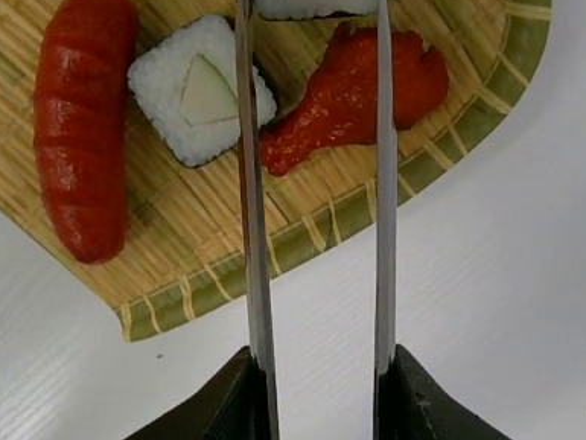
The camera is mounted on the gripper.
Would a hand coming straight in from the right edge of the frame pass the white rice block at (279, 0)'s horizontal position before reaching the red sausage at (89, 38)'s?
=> Yes
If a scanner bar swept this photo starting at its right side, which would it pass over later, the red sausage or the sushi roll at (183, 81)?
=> The red sausage
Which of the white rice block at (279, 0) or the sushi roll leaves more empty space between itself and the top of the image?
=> The sushi roll
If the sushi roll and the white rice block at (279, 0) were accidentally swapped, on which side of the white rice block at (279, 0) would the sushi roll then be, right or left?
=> Right
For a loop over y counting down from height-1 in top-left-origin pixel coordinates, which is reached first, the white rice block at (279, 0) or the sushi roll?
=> The sushi roll
